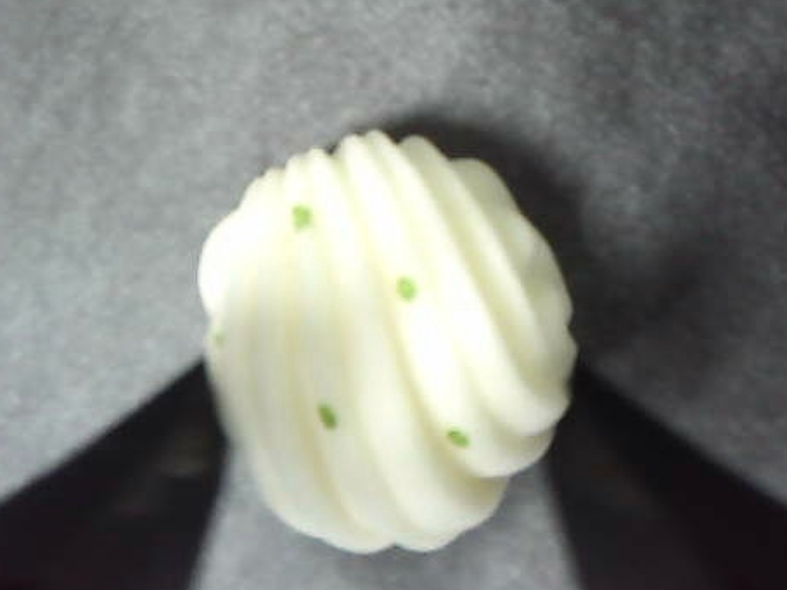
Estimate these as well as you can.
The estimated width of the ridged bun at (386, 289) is 4.7 cm.
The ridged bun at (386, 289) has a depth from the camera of 9.2 cm.
